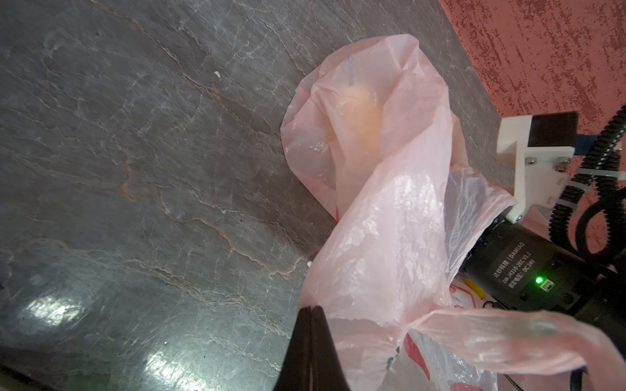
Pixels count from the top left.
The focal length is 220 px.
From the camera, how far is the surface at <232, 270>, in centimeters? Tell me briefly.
The surface at <232, 270> has a depth from the camera of 18.6 centimeters.
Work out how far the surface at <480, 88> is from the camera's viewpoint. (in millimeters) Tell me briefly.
The surface at <480, 88> appears at a camera distance of 495 millimeters.
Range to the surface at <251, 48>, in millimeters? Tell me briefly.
The range from the camera to the surface at <251, 48> is 221 millimeters.
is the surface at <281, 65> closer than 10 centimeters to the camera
no
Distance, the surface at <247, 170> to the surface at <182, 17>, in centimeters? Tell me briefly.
The straight-line distance between the surface at <247, 170> and the surface at <182, 17> is 13.5 centimeters.
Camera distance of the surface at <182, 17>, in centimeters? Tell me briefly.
The surface at <182, 17> is at a depth of 19.2 centimeters.
